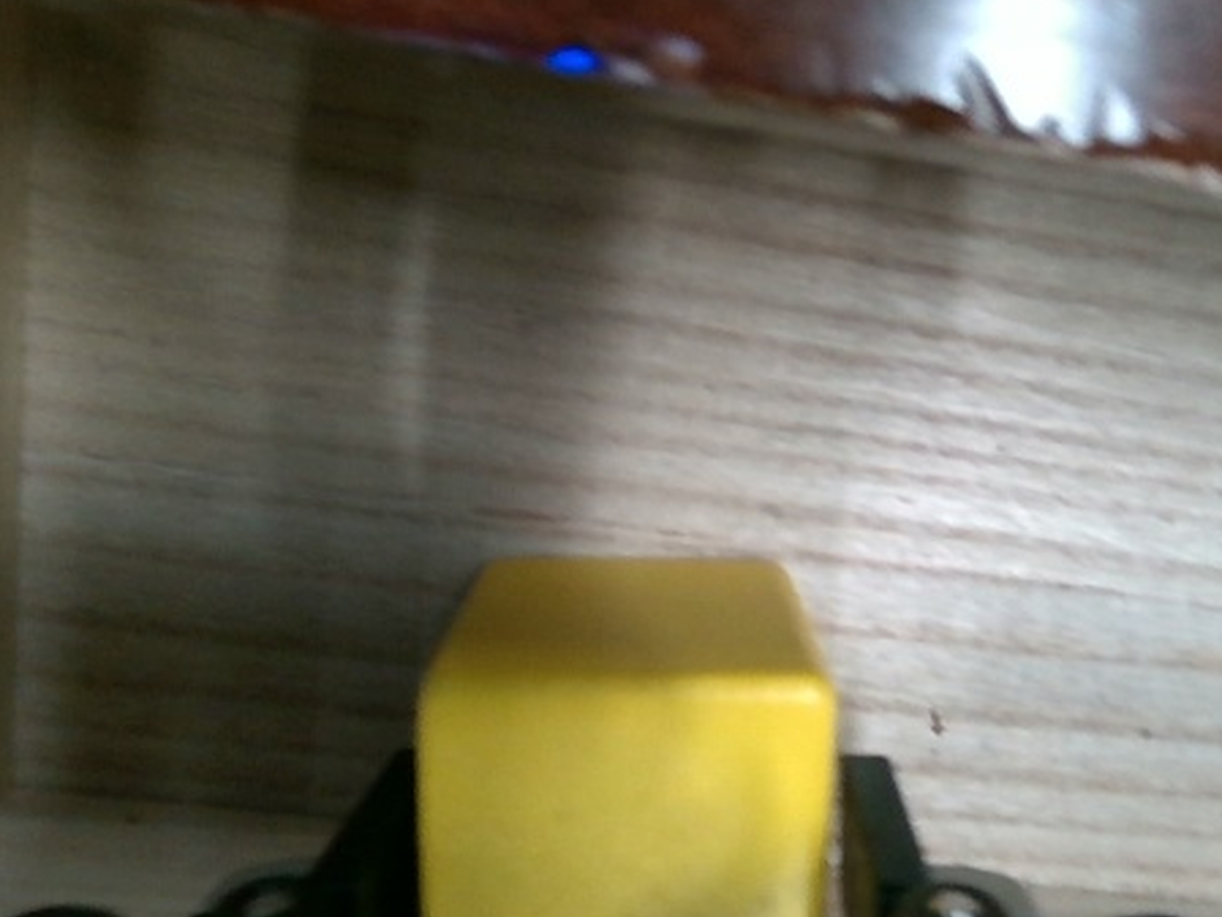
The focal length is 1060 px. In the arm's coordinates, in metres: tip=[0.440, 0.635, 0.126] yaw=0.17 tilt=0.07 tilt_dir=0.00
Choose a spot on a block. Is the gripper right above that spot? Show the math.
Block: at (624, 714)
Spot straight below the gripper: (650, 809)
Offset right in the image ≈ -0.002 m
Offset up in the image ≈ 0.033 m
Image right, in the arm's axes = (cos(yaw), sin(yaw)) = (cos(0.17), sin(0.17)) = (0.986, 0.169)
Image up, in the arm's axes = (-sin(yaw), cos(yaw)) = (-0.169, 0.986)
Move = offset right × image right + offset up × image up = -0.002 × (0.986, 0.169) + 0.033 × (-0.169, 0.986) = (-0.008, 0.032) m
New position = tip + move = (0.440, 0.635) + (-0.008, 0.032) = (0.432, 0.667) m
Length of the move = √((-0.008)² + 0.032²) = 0.033 m
Lined up (within 0.02 m)? 0.033 ≥ 0.02, so no
